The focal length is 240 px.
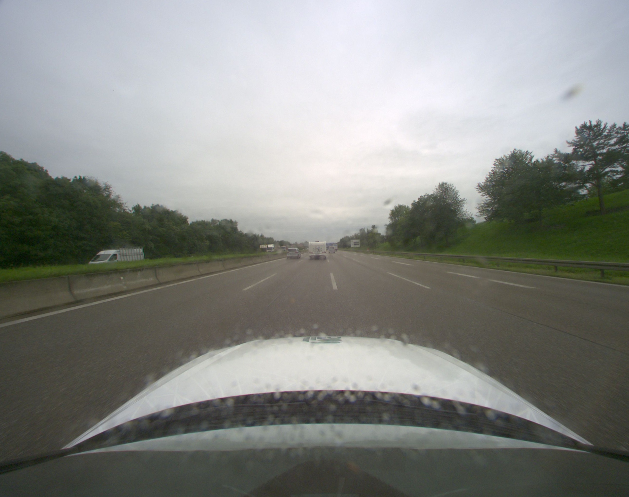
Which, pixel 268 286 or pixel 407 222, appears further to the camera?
pixel 407 222

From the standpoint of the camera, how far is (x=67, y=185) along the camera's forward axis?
36691mm

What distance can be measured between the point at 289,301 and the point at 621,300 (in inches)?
354

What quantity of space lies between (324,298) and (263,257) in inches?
893

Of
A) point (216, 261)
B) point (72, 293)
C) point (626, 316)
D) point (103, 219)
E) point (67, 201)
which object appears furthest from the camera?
point (103, 219)

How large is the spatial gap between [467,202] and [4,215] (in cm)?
6546

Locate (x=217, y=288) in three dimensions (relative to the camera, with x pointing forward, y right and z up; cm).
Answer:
(957, -414, -166)

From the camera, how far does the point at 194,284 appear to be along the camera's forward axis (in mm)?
10178

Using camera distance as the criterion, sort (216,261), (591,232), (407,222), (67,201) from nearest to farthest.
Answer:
(216,261)
(591,232)
(67,201)
(407,222)

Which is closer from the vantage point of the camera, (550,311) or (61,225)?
(550,311)

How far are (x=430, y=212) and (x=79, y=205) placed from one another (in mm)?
60849

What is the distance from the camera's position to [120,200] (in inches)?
2215

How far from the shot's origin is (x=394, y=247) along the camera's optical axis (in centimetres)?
7885

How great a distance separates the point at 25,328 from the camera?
4.61 metres

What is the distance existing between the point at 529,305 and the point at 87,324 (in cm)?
1027

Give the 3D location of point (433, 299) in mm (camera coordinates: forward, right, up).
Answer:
(6797, 3312, -1493)

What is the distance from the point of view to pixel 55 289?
662cm

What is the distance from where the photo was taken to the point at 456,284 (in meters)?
9.50

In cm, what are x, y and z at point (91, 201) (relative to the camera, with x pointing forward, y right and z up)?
(3785, -3660, 718)

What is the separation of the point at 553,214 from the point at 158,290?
4262cm

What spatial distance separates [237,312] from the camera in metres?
5.66

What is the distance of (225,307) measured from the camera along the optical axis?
619 centimetres

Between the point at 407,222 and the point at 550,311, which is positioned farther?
the point at 407,222
